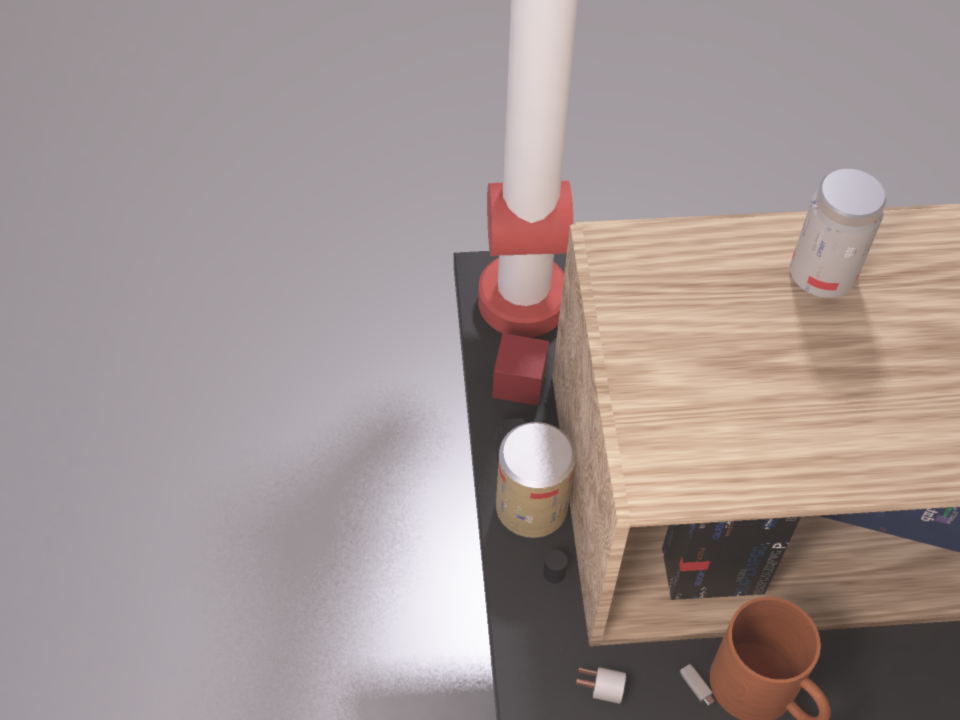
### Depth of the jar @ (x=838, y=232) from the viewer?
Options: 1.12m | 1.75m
1.12m

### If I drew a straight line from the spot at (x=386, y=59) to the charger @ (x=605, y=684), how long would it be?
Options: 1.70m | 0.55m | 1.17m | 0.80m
1.70m

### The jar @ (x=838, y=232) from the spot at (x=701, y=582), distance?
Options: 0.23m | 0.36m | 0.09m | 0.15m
0.36m

